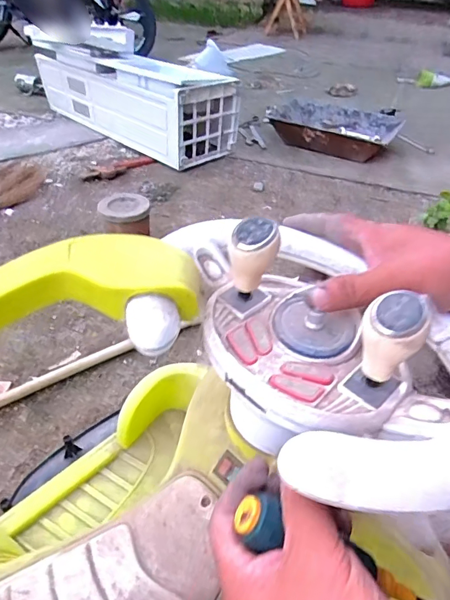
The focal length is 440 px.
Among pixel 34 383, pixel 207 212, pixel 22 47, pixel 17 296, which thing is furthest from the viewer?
pixel 22 47

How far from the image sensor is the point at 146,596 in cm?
32.3

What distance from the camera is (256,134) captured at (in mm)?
1770

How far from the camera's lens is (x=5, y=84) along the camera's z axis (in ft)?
7.056

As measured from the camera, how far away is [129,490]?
0.561m

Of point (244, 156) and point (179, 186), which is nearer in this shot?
point (179, 186)

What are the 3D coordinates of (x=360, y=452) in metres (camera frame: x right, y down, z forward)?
(0.071, 0.080, 0.229)

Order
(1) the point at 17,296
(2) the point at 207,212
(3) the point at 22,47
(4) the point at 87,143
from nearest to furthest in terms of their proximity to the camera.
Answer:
(1) the point at 17,296 < (2) the point at 207,212 < (4) the point at 87,143 < (3) the point at 22,47

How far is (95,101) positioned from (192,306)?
158.5 centimetres

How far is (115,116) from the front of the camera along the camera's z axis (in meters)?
1.561

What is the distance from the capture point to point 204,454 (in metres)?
0.374

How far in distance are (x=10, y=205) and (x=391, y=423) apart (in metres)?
1.265

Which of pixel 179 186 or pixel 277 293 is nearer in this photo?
pixel 277 293

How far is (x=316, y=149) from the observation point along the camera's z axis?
1642 millimetres

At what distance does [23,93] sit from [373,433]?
2.198 metres

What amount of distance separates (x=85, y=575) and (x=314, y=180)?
1401 mm

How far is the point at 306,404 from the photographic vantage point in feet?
0.890

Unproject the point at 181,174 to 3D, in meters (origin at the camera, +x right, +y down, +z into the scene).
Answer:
(-0.147, -0.427, 1.484)

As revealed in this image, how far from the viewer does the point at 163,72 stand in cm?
145.8

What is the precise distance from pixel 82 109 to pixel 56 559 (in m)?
1.727

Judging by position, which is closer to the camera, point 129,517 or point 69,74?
point 129,517

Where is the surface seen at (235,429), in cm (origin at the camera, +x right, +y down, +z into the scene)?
(0.9, 10.6, 35.6)

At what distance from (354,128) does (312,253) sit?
63.79 inches
